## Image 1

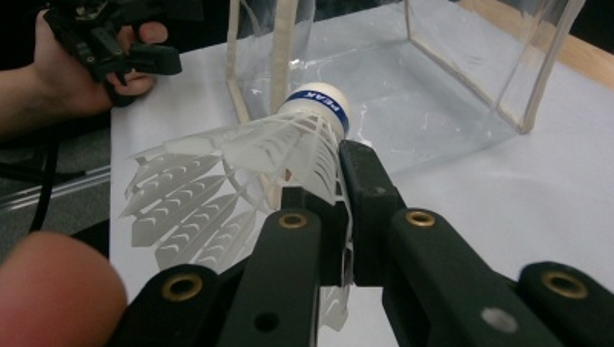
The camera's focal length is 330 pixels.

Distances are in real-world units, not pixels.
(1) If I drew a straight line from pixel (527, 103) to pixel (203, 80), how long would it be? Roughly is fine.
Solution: About 0.35 m.
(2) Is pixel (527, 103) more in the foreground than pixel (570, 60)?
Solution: Yep.
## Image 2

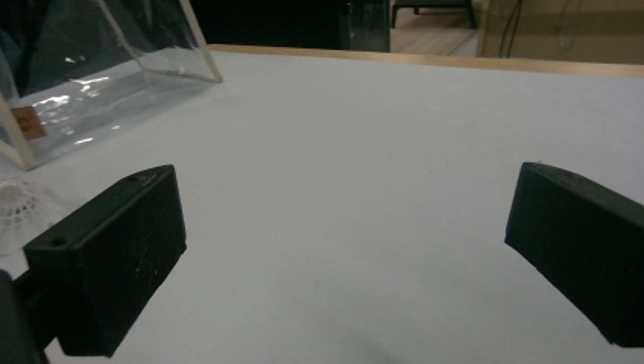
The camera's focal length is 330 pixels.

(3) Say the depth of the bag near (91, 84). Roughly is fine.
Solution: About 0.55 m.
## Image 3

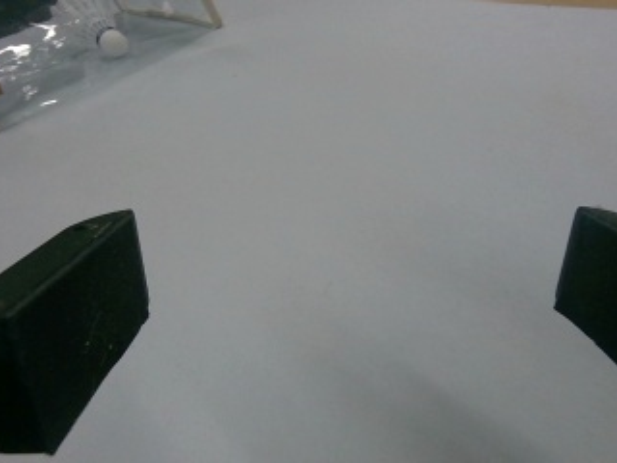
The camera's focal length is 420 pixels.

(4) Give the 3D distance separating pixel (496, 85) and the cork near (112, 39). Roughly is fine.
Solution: About 0.36 m.
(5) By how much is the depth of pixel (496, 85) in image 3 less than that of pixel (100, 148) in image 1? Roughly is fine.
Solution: 1.08 m.
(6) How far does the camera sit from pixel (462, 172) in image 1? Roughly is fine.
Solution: About 0.28 m.
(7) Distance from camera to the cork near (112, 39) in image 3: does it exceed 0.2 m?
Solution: Yep.
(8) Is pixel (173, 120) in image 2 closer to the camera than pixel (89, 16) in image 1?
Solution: Nope.
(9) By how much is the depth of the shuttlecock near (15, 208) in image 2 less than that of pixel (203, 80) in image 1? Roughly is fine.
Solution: 0.14 m.
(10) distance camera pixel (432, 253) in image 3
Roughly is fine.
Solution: About 0.18 m.
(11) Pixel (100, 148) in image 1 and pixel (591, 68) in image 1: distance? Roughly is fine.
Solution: About 1.51 m.
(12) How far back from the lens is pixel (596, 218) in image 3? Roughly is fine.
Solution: About 0.08 m.
